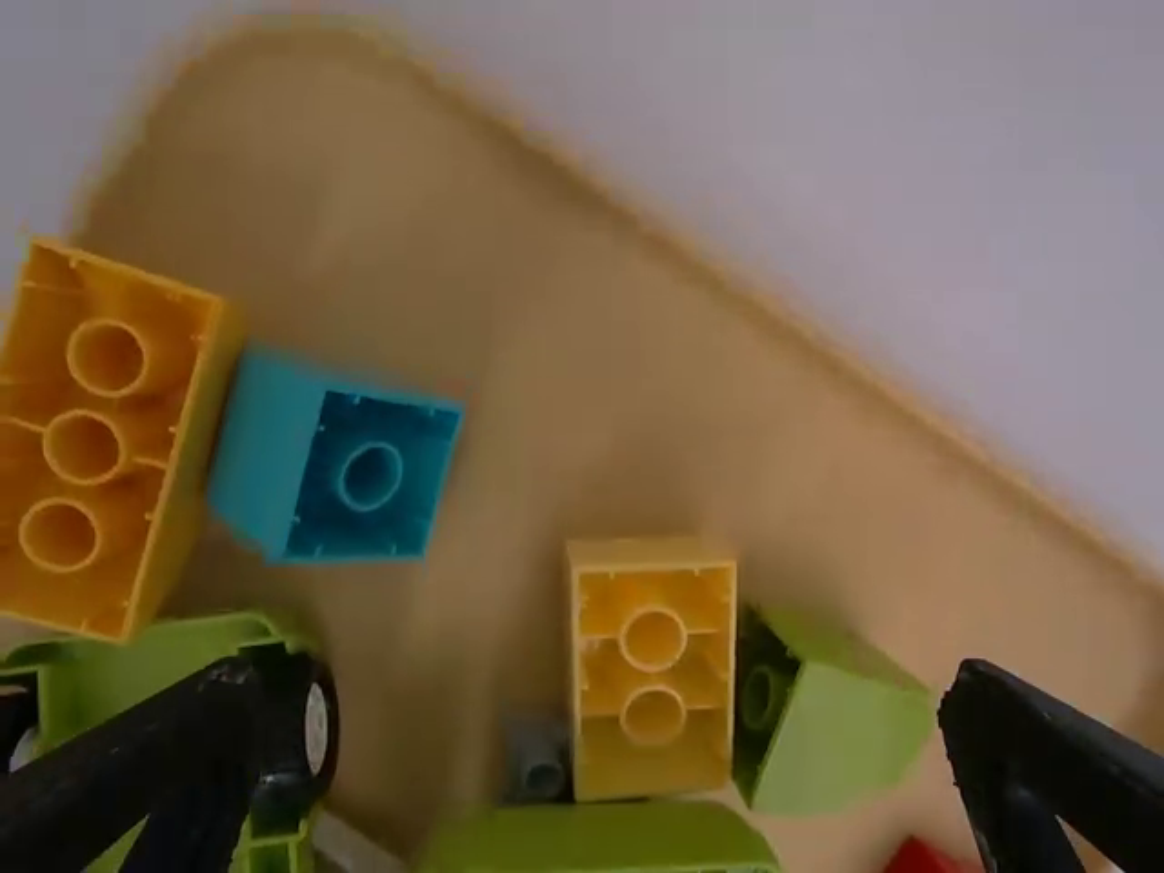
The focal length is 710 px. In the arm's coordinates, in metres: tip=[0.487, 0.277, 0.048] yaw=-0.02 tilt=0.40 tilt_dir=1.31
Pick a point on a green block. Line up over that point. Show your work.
Green block: pixel (848, 726)
Where the gripper would land: (577, 605)
Error right in the image: about 0.051 m
Error up in the image: about -0.024 m
Image right, in the arm's axes = (cos(yaw), sin(yaw)) = (cos(-0.02), sin(-0.02)) = (1.000, -0.020)
Image up, in the arm's axes = (-sin(yaw), cos(yaw)) = (0.020, 1.000)
Move = error right * image right + error up * image up = 0.051 * (1.000, -0.020) + (-0.024) * (0.020, 1.000) = (0.051, -0.025) m
Goal = tip + move = (0.487, 0.277) + (0.051, -0.025) = (0.538, 0.252) m
Length of the move = sqrt(0.051^2 + (-0.025)^2) = 0.057 m
Lined up to begin with (within 0.02 m)? 0.057 >= 0.02, so no
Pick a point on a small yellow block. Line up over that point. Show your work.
Small yellow block: pixel (655, 610)
Where the gripper would land: (577, 605)
Error right in the image: about 0.015 m
Error up in the image: about -0.002 m
Image right, in the arm's axes = (cos(yaw), sin(yaw)) = (cos(-0.02), sin(-0.02)) = (1.000, -0.020)
Image up, in the arm's axes = (-sin(yaw), cos(yaw)) = (0.020, 1.000)
Move = error right * image right + error up * image up = 0.015 * (1.000, -0.020) + (-0.002) * (0.020, 1.000) = (0.015, -0.002) m
Goal = tip + move = (0.487, 0.277) + (0.015, -0.002) = (0.502, 0.275) m
Length of the move = sqrt(0.015^2 + (-0.002)^2) = 0.015 m
Lined up to begin with (within 0.02 m)? 0.015 < 0.02, so yes
